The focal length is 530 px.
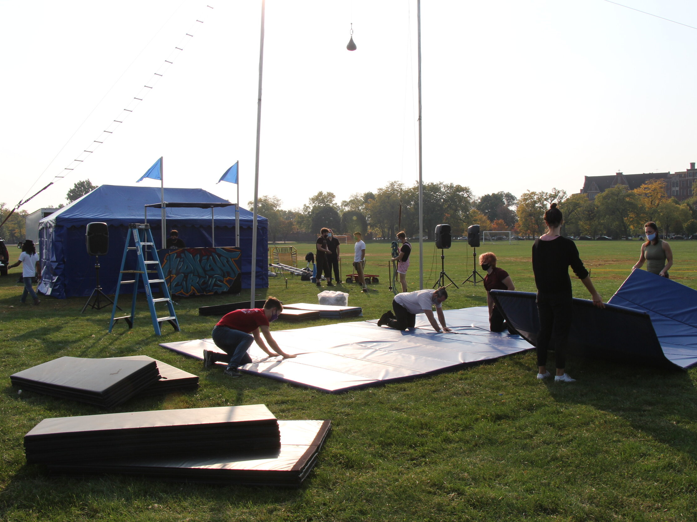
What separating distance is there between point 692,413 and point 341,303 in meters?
7.96

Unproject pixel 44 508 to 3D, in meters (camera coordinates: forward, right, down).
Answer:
(3.06, -1.74, 1.42)

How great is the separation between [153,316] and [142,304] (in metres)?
4.45

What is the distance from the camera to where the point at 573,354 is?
6330 mm

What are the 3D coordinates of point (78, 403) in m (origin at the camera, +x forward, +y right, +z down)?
(4.89, -2.48, 1.31)

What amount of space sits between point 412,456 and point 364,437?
0.46 metres

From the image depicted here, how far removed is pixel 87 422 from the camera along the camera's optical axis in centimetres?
366

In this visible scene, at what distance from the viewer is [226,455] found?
11.5ft

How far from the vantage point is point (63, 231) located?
45.9 feet

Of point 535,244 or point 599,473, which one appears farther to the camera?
point 535,244

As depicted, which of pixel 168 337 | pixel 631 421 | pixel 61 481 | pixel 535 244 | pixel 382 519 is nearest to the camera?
pixel 382 519

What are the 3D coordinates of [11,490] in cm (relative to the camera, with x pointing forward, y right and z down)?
(329, -208, 142)

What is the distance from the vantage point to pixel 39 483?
335 centimetres

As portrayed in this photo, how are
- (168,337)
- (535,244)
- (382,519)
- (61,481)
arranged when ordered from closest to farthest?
(382,519) → (61,481) → (535,244) → (168,337)

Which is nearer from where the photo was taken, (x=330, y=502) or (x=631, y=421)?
(x=330, y=502)

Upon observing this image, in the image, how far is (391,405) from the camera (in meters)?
4.86

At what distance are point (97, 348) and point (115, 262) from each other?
7596 millimetres

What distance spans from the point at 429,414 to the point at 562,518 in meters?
1.79

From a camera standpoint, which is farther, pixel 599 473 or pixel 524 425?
pixel 524 425

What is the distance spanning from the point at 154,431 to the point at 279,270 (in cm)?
1862

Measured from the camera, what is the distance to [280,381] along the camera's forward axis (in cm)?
573

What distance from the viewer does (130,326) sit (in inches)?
362

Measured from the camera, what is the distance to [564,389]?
5.20 meters
